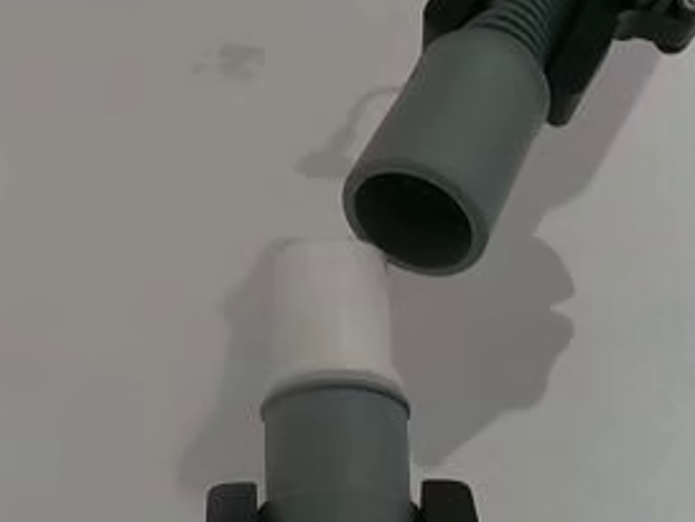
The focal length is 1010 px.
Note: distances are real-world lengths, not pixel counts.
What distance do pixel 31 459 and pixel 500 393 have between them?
13.3 centimetres

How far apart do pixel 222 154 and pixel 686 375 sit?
16.9 centimetres

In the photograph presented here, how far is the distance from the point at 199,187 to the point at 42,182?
0.175ft

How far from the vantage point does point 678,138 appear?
0.366 meters

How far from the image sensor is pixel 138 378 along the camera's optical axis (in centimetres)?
28.5

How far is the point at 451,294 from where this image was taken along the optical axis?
31.4 cm

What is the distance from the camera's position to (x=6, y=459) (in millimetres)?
264

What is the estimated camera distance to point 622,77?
389mm

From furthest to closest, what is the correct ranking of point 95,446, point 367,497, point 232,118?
1. point 232,118
2. point 95,446
3. point 367,497

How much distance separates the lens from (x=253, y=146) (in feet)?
1.174

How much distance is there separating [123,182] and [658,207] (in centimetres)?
17.9

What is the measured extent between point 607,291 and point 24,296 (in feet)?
0.592

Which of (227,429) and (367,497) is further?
(227,429)

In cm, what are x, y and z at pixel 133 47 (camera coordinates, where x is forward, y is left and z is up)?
(39.5, 8.2, 8.1)

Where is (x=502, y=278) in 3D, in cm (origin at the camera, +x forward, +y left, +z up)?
(32.0, -4.8, -0.6)

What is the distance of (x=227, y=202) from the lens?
338 millimetres

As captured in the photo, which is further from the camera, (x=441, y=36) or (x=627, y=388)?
(x=627, y=388)

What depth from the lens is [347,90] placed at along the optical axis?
0.381m

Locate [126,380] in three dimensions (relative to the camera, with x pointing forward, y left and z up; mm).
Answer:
(284, 64, -34)

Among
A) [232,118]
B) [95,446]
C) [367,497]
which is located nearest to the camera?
[367,497]

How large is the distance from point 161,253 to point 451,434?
0.110 metres

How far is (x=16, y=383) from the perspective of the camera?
282 millimetres
